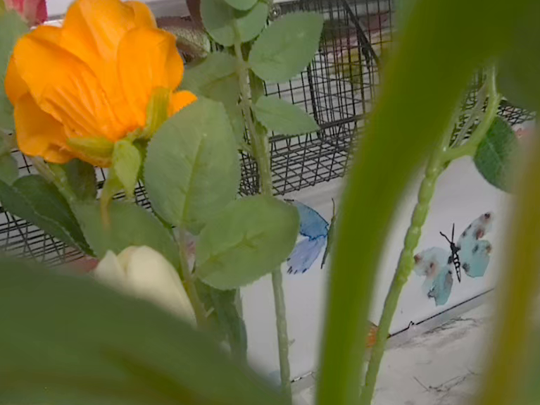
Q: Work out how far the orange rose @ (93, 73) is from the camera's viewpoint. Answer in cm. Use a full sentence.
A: From where the picture was taken, the orange rose @ (93, 73) is about 18.5 cm away.
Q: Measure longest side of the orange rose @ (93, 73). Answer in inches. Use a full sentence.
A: The real-world length of the orange rose @ (93, 73) comes to approximately 2.8 in.
